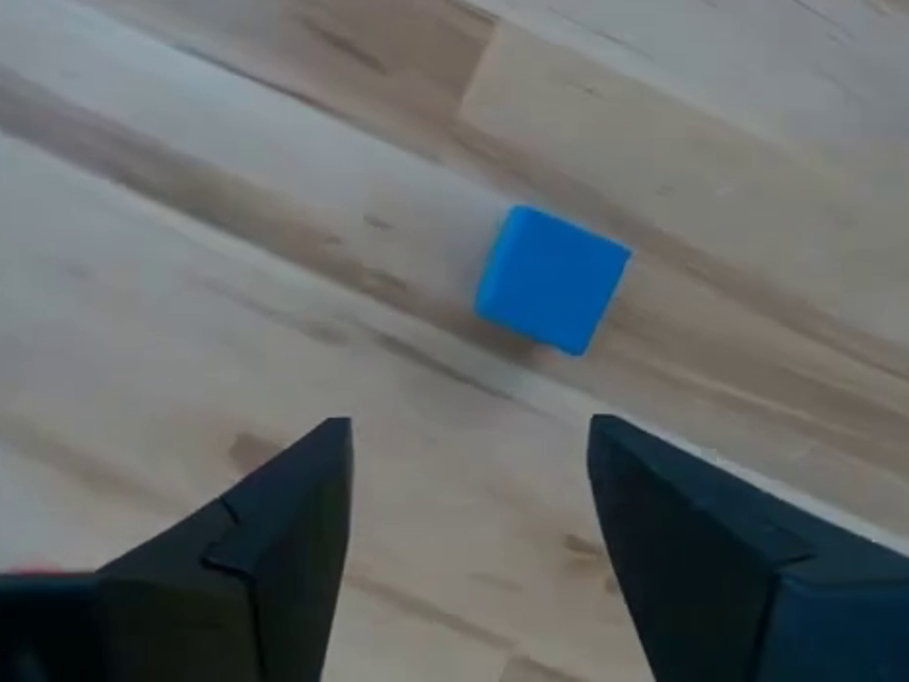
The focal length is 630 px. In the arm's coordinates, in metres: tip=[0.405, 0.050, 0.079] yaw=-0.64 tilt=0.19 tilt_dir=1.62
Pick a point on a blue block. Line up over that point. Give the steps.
Blue block: at (554, 267)
Going straight down, the gripper lands at: (487, 333)
Error right in the image ≈ 0.017 m
Error up in the image ≈ 0.024 m
Image right, in the arm's axes = (cos(yaw), sin(yaw)) = (cos(-0.64), sin(-0.64)) = (0.802, -0.597)
Image up, in the arm's axes = (-sin(yaw), cos(yaw)) = (0.597, 0.802)
Move = error right × image right + error up × image up = 0.017 × (0.802, -0.597) + 0.024 × (0.597, 0.802) = (0.028, 0.009) m
New position = tip + move = (0.405, 0.050) + (0.028, 0.009) = (0.433, 0.059) m
Length of the move = √(0.028² + 0.009²) = 0.029 m
Lined up already (within 0.02 m)? 0.029 ≥ 0.02, so no
